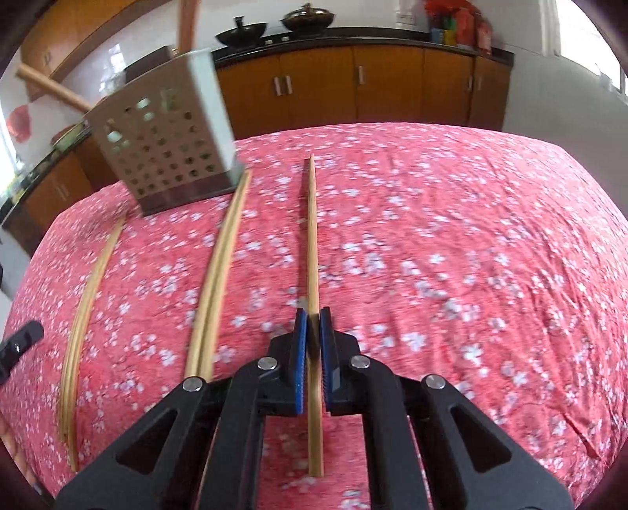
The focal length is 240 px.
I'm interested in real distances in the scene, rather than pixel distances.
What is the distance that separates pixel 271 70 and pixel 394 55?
0.66 metres

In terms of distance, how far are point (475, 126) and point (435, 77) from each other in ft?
1.67

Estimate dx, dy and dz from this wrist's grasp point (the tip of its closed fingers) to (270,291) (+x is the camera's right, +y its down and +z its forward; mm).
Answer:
(-28, -14, 20)

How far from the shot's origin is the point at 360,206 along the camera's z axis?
19.1cm

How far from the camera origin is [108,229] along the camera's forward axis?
23.3 centimetres

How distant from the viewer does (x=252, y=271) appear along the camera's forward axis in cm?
16.1

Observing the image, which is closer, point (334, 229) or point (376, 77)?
point (334, 229)

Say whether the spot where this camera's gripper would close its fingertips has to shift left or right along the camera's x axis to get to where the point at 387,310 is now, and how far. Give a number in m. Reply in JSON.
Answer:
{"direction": "right", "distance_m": 0.041}

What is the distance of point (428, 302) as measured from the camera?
130 mm

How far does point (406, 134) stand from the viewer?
281 millimetres

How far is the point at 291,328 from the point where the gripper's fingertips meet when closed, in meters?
0.01

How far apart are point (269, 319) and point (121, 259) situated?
182mm

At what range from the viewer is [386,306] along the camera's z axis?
134 mm

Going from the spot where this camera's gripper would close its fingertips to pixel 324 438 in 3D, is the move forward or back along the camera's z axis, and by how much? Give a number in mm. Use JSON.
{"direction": "back", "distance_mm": 38}

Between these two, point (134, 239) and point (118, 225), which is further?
point (118, 225)

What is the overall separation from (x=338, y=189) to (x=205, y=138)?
129 millimetres

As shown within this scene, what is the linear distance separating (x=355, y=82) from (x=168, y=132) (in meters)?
1.26

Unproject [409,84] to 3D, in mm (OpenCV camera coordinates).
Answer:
(546, -974, 1056)

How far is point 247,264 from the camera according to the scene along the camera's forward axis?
0.17m

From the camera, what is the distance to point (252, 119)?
116.3cm

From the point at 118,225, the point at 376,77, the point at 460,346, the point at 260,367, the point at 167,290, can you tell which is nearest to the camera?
the point at 260,367

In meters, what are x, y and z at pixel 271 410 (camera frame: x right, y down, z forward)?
(-0.013, 0.046, 0.060)

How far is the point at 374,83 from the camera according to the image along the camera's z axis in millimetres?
1056

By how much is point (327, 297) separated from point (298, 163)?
0.544 feet

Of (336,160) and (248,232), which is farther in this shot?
(336,160)

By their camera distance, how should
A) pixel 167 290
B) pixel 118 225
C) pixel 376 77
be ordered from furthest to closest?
pixel 376 77
pixel 118 225
pixel 167 290

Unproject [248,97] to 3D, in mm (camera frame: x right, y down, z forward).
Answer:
(-345, -840, 1057)
